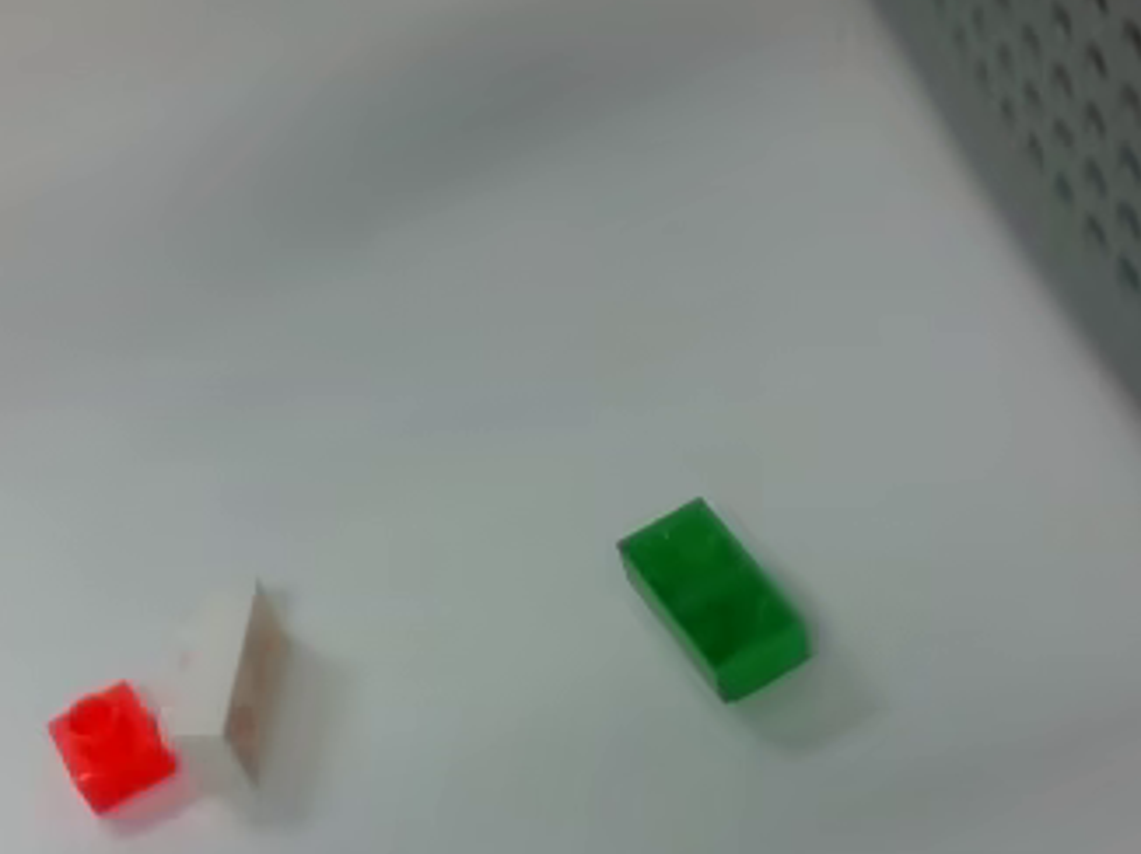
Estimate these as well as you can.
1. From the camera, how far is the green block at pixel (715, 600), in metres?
0.322 m
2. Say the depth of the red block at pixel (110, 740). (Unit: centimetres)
34.2 cm
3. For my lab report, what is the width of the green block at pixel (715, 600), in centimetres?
1.6 cm
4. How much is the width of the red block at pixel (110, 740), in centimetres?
1.6 cm
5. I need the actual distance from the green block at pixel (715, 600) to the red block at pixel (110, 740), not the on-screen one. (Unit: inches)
3.9 in
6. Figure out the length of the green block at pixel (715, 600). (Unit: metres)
0.032 m
